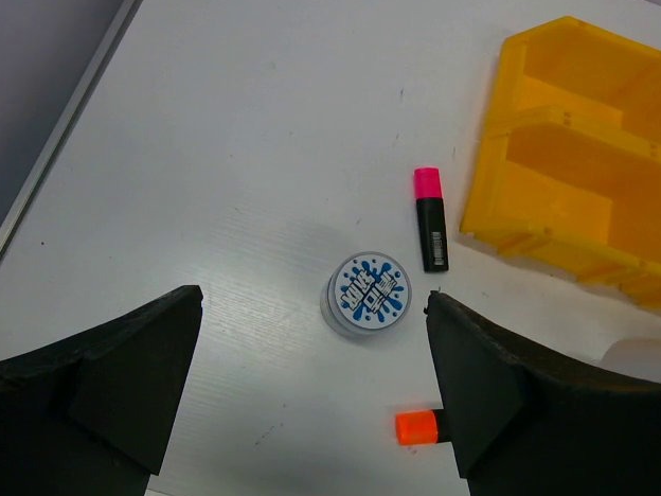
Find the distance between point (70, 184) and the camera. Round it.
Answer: about 38 centimetres
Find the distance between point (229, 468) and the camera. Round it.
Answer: about 34 centimetres
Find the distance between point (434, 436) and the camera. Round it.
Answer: about 35 centimetres
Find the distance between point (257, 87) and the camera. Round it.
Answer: about 44 centimetres
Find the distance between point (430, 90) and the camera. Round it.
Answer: about 47 centimetres
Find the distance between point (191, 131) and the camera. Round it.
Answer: about 41 centimetres
